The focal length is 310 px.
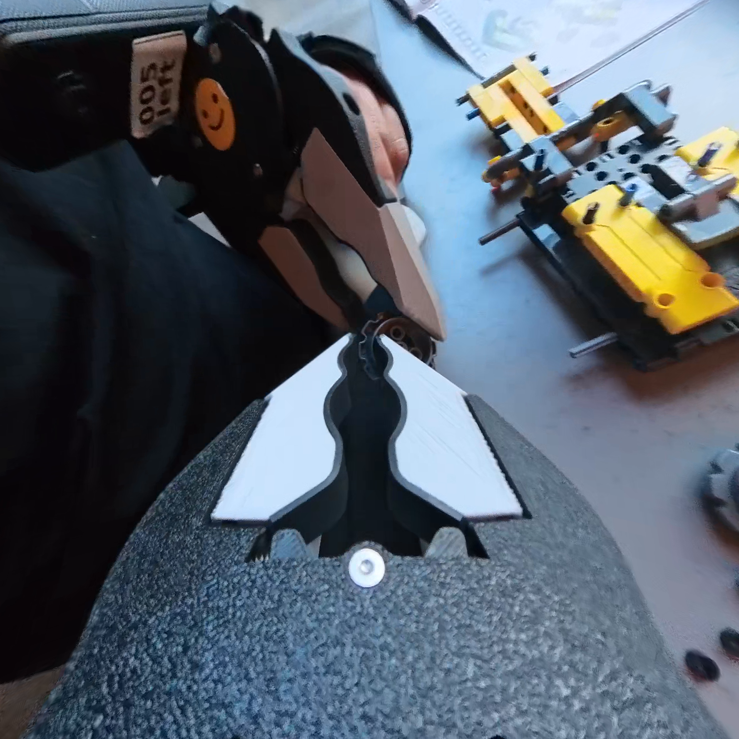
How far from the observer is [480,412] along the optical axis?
0.091 metres

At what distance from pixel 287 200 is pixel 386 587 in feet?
0.551

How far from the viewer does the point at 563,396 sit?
5.98 inches

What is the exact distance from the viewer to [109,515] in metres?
0.170

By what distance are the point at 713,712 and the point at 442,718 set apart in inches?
5.80

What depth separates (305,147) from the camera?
13.0 cm

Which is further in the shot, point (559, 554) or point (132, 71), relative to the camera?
point (132, 71)

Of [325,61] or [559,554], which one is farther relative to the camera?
[325,61]

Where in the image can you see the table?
(570, 420)

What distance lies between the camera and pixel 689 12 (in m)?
0.199

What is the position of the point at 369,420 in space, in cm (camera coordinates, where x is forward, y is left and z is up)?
(20.4, 0.0, -3.3)

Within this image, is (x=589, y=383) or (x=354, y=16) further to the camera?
(x=354, y=16)

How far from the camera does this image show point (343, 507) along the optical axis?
0.250 ft

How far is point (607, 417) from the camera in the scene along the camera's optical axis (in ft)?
0.470

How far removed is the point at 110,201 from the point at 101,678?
25.7 cm

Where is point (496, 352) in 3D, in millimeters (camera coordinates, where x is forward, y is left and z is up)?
(170, -69, 9)

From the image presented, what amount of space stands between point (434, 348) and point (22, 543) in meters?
0.221

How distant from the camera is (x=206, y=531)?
0.061m
